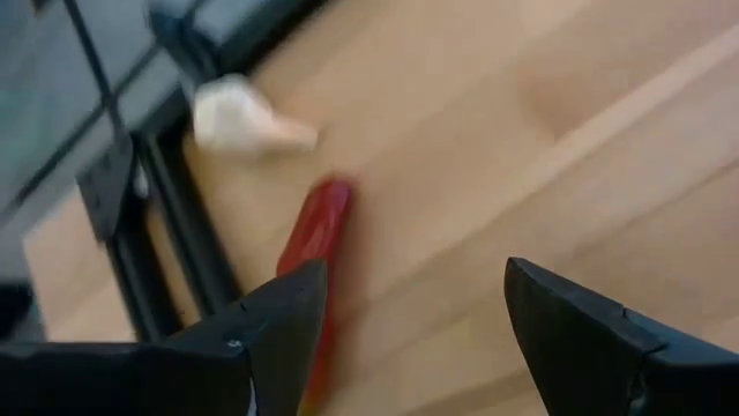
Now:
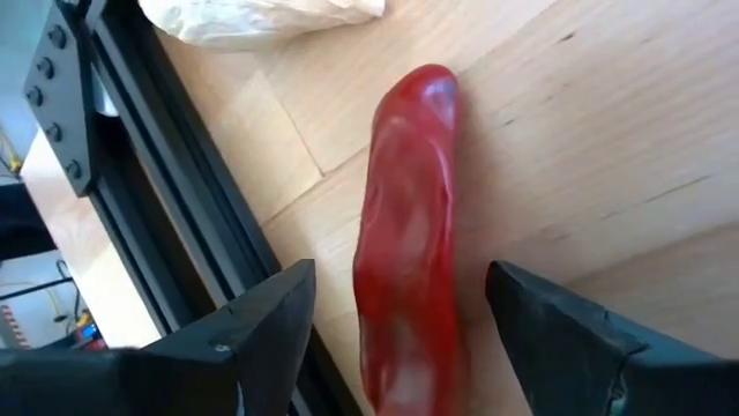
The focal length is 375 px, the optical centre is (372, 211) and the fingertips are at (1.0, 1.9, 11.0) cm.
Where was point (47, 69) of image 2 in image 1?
[107, 165]
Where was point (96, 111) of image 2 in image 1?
[131, 191]
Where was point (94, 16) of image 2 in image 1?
[152, 139]
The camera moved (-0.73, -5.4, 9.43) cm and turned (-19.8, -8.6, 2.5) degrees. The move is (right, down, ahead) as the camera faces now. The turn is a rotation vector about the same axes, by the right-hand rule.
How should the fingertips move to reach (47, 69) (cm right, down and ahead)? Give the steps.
In image 1: (107, 165)
Lens distortion: small
Without the rotation = (107, 165) rotated by (19.8, 8.6, -2.5) degrees = (159, 44)
Shift in x = 159 - 47 = 112 px
Pixels from centre = 159 - 372 = -213 px
Depth = (focal length · move right - pixels from centre · move ahead) / shift = (375 · (-0.73) - (-213) · 9.43) / 112 = (-273.75 - (-2008.59)) / 112 = 1734.84 / 112 = 15.5 cm
Right of the camera ≈ -13.6 cm
Down from the camera ≈ -5.9 cm
Offset = (right, down, depth) - fingertips = (-13.6, -5.9, 15.5) - (1.0, 1.9, 11.0) = (-14.6, -7.8, 4.5) cm
Would the fingertips close on that exact spot? no
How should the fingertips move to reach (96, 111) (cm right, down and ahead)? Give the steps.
In image 1: (131, 191)
Lens distortion: small
Without the rotation = (131, 191) rotated by (19.8, 8.6, -2.5) degrees = (187, 70)
Shift in x = 187 - 96 = 91 px
Pixels from centre = 187 - 372 = -185 px
Depth = (focal length · move right - pixels from centre · move ahead) / shift = (375 · (-0.73) - (-185) · 9.43) / 91 = (-273.75 - (-1744.55)) / 91 = 1470.8 / 91 = 16.2 cm
Right of the camera ≈ -12.1 cm
Down from the camera ≈ -4.4 cm
Offset = (right, down, depth) - fingertips = (-12.1, -4.4, 16.2) - (1.0, 1.9, 11.0) = (-13.1, -6.3, 5.2) cm
Would the fingertips close on that exact spot? no
